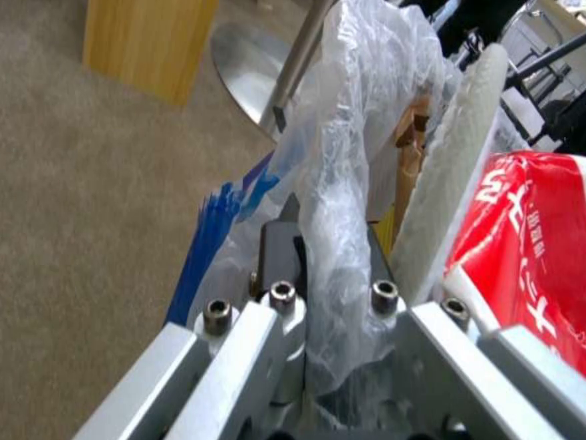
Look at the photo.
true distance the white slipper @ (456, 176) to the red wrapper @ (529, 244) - 8.8 cm
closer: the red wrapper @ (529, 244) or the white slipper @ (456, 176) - the white slipper
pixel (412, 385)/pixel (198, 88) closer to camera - pixel (412, 385)
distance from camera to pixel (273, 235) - 11.2 cm
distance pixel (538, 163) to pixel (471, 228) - 5.4 cm
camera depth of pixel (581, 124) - 106.8 cm
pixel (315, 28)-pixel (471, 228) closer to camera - pixel (471, 228)
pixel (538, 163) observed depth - 15.8 cm
